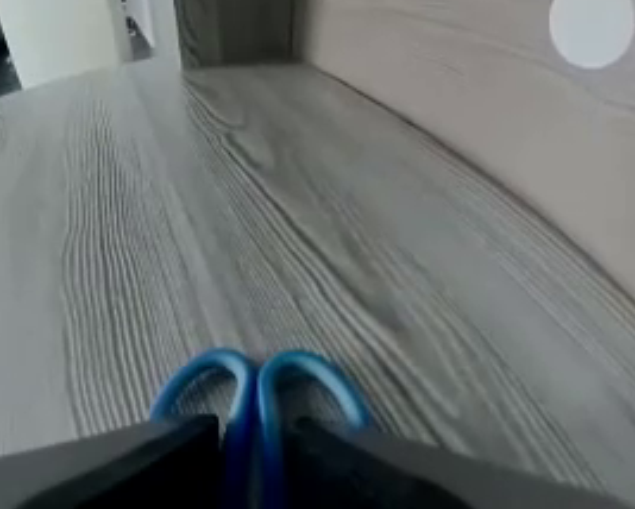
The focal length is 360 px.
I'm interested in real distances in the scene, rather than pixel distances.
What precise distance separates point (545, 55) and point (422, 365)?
0.177m

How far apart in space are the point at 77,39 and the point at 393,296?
1.000 m

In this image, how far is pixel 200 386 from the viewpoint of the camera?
4.84 inches

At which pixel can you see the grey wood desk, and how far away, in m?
(124,239), 0.161 m

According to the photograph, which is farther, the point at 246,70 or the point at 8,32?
the point at 8,32

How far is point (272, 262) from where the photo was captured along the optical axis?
0.160m

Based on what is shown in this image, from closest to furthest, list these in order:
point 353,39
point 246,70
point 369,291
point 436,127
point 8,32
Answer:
1. point 369,291
2. point 436,127
3. point 353,39
4. point 246,70
5. point 8,32

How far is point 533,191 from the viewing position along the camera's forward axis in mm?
206

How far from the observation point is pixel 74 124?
0.809ft

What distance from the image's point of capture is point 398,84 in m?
0.275

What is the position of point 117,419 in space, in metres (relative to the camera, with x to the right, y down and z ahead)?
(-0.065, 0.057, 0.102)

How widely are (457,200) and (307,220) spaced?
92 millimetres

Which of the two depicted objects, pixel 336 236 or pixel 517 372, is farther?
pixel 336 236

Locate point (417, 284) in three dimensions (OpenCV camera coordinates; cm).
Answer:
(4.5, 1.3, 16.0)

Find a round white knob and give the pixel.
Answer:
(591, 20)

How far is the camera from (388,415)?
0.384 feet

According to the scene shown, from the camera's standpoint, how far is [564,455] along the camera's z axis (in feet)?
0.360

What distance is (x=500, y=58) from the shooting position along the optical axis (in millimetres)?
194

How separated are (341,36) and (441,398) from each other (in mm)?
316
